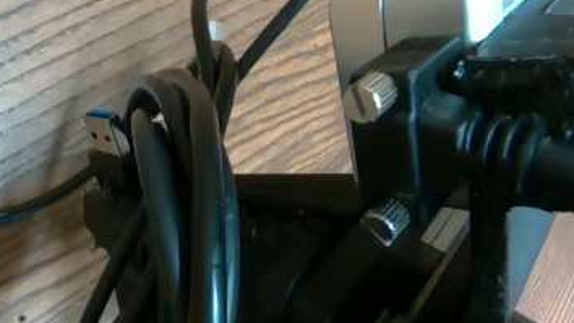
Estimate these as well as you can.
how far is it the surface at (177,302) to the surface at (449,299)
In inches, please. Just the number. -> 2.3
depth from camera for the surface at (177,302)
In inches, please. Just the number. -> 3.3
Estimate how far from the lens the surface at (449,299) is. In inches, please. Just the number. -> 4.5
